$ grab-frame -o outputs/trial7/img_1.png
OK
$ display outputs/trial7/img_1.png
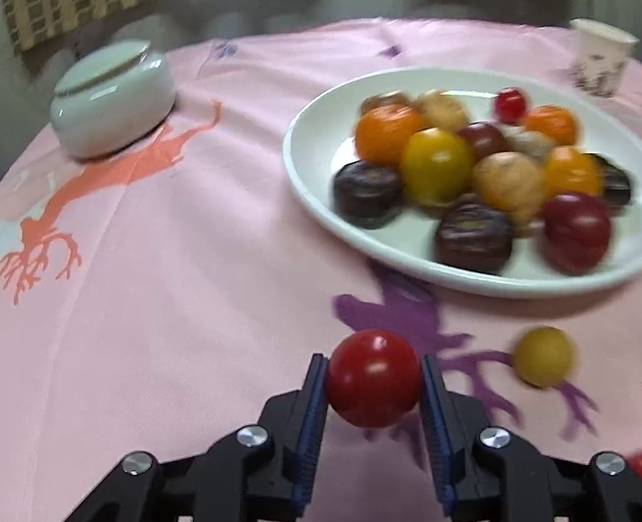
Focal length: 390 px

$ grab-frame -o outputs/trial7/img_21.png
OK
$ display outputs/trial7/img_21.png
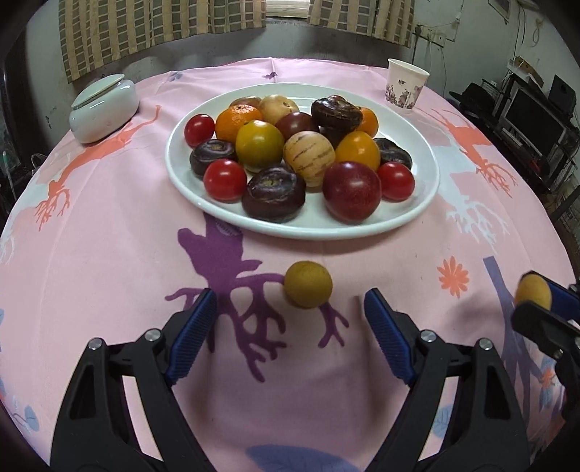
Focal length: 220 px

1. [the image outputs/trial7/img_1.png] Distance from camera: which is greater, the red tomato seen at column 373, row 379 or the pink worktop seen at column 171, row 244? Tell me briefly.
That would be the pink worktop.
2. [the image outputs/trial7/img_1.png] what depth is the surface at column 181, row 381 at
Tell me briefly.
It's about 161 mm away.
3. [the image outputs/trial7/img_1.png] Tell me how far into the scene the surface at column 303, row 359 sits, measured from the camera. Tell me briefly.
164 mm, roughly.
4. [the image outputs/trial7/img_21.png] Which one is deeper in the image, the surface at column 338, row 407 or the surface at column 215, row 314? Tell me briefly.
The surface at column 215, row 314 is deeper.
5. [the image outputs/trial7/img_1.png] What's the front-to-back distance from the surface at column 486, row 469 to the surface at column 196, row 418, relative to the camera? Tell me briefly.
Roughly 81 mm.
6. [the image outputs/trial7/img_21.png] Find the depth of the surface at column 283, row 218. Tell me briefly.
I'd estimate 141 mm.
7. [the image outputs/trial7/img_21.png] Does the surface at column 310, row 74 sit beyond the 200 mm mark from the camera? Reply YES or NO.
YES
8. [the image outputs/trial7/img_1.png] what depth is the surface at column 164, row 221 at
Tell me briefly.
237 mm.
